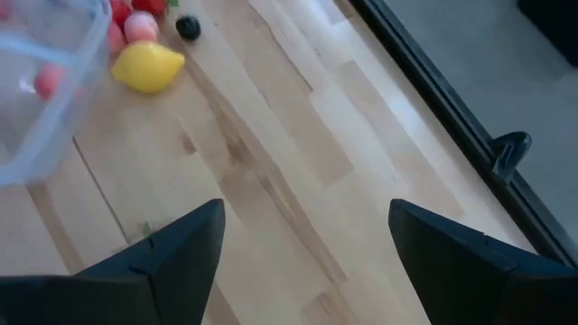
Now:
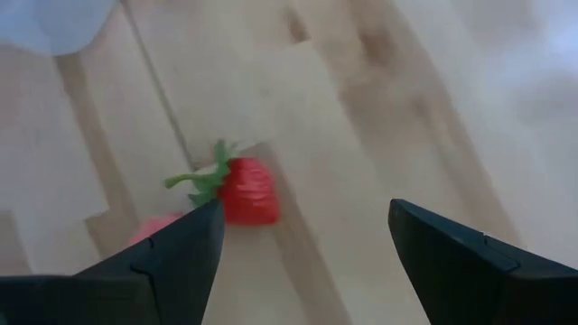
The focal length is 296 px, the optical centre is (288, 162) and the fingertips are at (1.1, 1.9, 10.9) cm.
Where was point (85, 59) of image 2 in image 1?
[49, 183]
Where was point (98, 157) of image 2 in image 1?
[61, 243]
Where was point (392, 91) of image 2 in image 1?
[249, 176]
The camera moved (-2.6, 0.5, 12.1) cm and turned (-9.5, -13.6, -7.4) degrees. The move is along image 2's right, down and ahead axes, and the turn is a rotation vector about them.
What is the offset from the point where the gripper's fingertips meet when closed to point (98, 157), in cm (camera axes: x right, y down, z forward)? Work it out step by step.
In image 1: (61, 243)
Lens distortion: small
With the camera's turn undone = (61, 243) rotated by (9.5, 13.6, 7.4) degrees = (156, 164)
Disparity in x = 156 - 98 = 58 px
Pixels from centre = 156 - 288 = -132 px
Depth = (focal length * move right - pixels from centre * move ahead) / disparity = (296 * (-2.6) - (-132) * 12.1) / 58 = (-769.6 - (-1597.2)) / 58 = 827.6 / 58 = 14.3 cm
Right of the camera = (x - centre x) * depth / focal length = (98 - 288) * 14.3 / 296 = -9.2 cm
Down from the camera = (y - centre y) * depth / focal length = (157 - 162) * 14.3 / 296 = -0.2 cm
Offset = (right, down, depth) - fingertips = (-9.2, -0.2, 14.3) - (1.1, 1.9, 10.9) = (-10.3, -2.1, 3.4) cm
If I closed now, would that point be between the fingertips? no
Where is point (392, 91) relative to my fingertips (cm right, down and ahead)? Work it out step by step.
In image 1: (249, 176)
Lens distortion: small
With the camera's turn undone = (249, 176) rotated by (9.5, 13.6, 7.4) degrees = (321, 126)
Disparity in x = 321 - 392 = -71 px
Pixels from centre = 321 - 288 = 33 px
Depth = (focal length * move right - pixels from centre * move ahead) / disparity = (296 * (-2.6) - 33 * 12.1) / (-71) = (-769.6 - 399.3) / (-71) = -1168.9 / (-71) = 16.5 cm
Right of the camera = (x - centre x) * depth / focal length = (392 - 288) * 16.5 / 296 = 5.8 cm
Down from the camera = (y - centre y) * depth / focal length = (91 - 162) * 16.5 / 296 = -4.0 cm
Offset = (right, down, depth) - fingertips = (5.8, -4.0, 16.5) - (1.1, 1.9, 10.9) = (4.7, -5.9, 5.6) cm
If I closed now, would that point be between the fingertips? no
